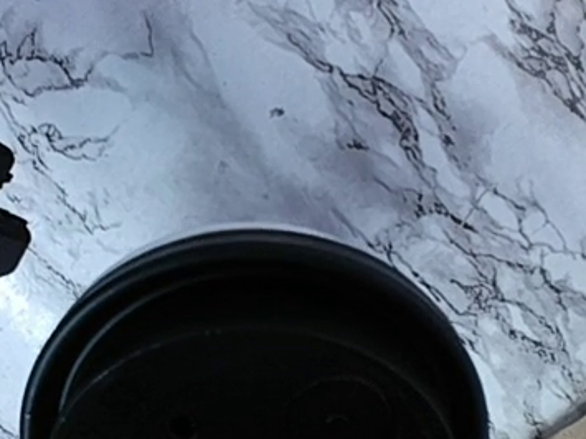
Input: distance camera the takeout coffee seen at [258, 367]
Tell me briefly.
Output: It's about 0.079m away.
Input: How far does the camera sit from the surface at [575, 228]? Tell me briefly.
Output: 0.224m.
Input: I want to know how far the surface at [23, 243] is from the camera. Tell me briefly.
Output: Estimated at 0.114m.
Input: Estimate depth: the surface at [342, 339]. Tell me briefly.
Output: About 0.080m.
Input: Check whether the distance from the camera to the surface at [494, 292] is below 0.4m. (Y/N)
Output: Y
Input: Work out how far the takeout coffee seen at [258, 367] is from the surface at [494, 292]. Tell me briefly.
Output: ~0.168m
